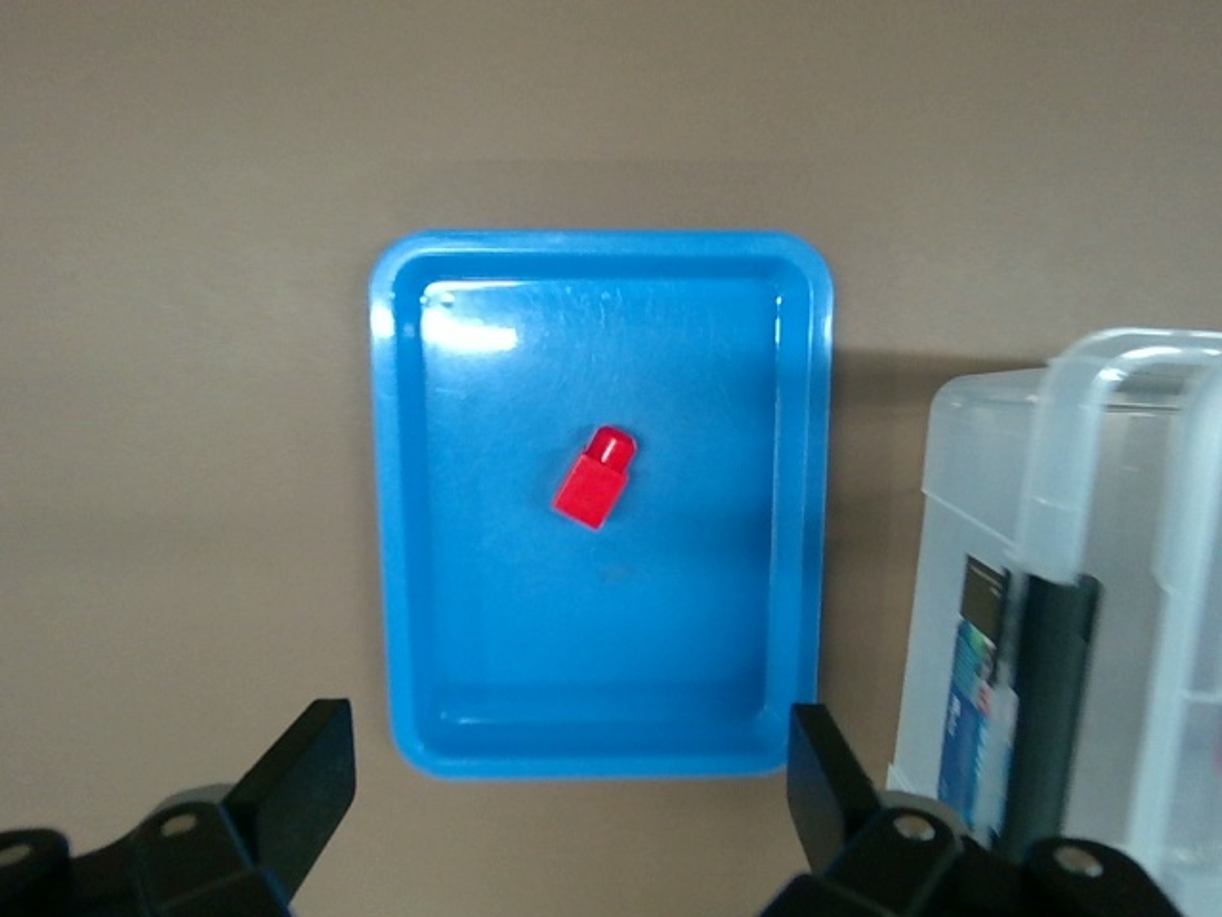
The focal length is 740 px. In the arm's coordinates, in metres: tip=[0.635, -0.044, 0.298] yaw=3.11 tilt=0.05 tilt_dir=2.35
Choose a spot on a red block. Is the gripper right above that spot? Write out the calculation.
Red block: pixel (596, 476)
Where the gripper would land: (584, 516)
Gap right in the picture ≈ 0.008 m
Gap up in the picture ≈ 0.024 m
Picture right, in the arm's axes = (cos(yaw), sin(yaw)) = (cos(3.11), sin(3.11)) = (-1.000, 0.032)
Picture up, in the arm's axes = (-sin(yaw), cos(yaw)) = (-0.032, -1.000)
Move = gap right × picture right + gap up × picture up = 0.008 × (-1.000, 0.032) + 0.024 × (-0.032, -1.000) = (-0.009, -0.024) m
New position = tip + move = (0.635, -0.044) + (-0.009, -0.024) = (0.626, -0.068) m
Length of the move = √((-0.009)² + (-0.024)²) = 0.026 m
Lined up (within 0.02 m)? 0.026 ≥ 0.02, so no
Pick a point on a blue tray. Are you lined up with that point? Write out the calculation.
Blue tray: pixel (405, 575)
Where the gripper would land: (584, 516)
Gap right in the picture ≈ -0.110 m
Gap up in the picture ≈ -0.035 m
Picture right, in the arm's axes = (cos(yaw), sin(yaw)) = (cos(3.11), sin(3.11)) = (-1.000, 0.032)
Picture up, in the arm's axes = (-sin(yaw), cos(yaw)) = (-0.032, -1.000)
Move = gap right × picture right + gap up × picture up = -0.110 × (-1.000, 0.032) + (-0.035) × (-0.032, -1.000) = (0.111, 0.031) m
New position = tip + move = (0.635, -0.044) + (0.111, 0.031) = (0.746, -0.013) m
Length of the move = √(0.111² + 0.031²) = 0.115 m
Lined up (within 0.02 m)? 0.115 ≥ 0.02, so no
